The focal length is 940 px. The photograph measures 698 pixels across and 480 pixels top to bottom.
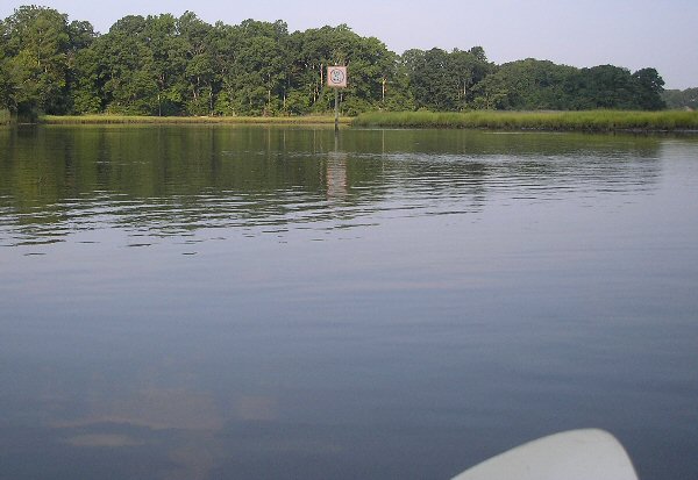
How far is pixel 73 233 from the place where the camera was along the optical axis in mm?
11539

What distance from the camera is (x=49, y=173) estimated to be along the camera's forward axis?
2134 cm

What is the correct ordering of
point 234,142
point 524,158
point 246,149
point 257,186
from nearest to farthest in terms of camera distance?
point 257,186 < point 524,158 < point 246,149 < point 234,142

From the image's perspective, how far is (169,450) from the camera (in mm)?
4359

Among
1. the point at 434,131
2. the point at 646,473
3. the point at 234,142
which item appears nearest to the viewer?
the point at 646,473

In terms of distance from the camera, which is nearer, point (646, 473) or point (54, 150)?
point (646, 473)

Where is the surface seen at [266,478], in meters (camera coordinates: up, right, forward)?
(-1.03, -0.35, 4.06)

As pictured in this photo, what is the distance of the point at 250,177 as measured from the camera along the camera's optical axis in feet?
68.9

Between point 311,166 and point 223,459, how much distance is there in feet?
68.6

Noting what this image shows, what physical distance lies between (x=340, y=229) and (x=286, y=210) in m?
2.28

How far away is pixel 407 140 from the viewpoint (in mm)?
46312

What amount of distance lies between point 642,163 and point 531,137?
22.5 m

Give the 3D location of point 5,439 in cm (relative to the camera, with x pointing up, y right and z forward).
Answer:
(-95, -163, 448)

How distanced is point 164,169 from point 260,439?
63.5 ft

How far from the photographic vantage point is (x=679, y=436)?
15.0ft

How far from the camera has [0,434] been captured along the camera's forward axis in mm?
4551

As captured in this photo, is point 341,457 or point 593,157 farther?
point 593,157

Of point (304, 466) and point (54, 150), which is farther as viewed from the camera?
point (54, 150)

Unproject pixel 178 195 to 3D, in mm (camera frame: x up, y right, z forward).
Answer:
(772, -2975, 16484)

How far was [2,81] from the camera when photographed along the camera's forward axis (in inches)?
2618

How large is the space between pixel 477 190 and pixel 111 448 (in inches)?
569

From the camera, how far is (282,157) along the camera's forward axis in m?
29.3

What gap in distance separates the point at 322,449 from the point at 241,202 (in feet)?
36.6
